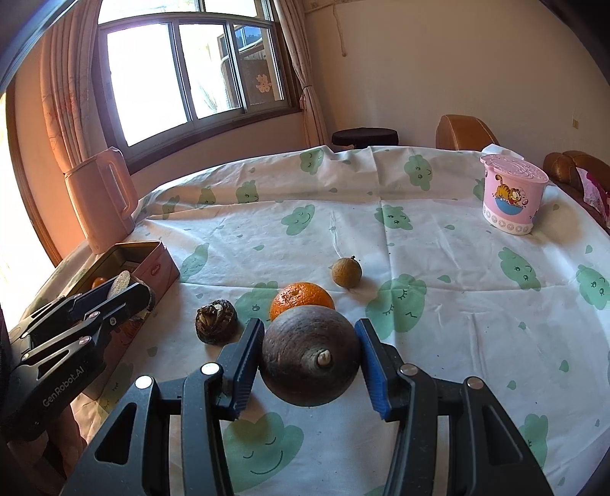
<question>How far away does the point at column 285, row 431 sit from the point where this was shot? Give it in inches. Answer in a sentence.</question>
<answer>The point at column 285, row 431 appears at a camera distance of 4.5 in.</answer>
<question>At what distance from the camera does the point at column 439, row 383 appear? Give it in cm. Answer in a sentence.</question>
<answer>From the viewpoint of this photo, the point at column 439, row 383 is 6.9 cm away.</answer>
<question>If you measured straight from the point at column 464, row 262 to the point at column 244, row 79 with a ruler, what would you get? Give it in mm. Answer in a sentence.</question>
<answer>In the real scene, the point at column 464, row 262 and the point at column 244, row 79 are separated by 2039 mm, point to point.</answer>
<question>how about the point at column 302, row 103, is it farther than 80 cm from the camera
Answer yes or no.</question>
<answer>yes</answer>
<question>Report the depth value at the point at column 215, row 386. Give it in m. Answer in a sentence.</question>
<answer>The depth of the point at column 215, row 386 is 0.069 m.</answer>
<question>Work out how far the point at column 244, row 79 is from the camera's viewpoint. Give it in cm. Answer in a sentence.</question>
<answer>The camera is separated from the point at column 244, row 79 by 142.0 cm.</answer>
